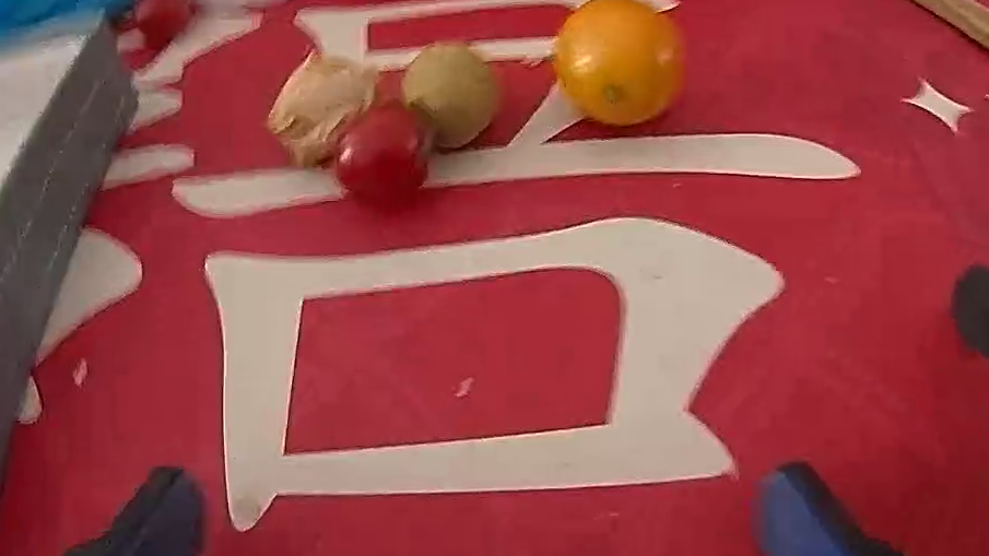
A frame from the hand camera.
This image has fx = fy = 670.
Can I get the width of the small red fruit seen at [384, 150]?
20 mm
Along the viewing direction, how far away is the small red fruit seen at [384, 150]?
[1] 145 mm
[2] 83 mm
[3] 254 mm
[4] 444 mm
1
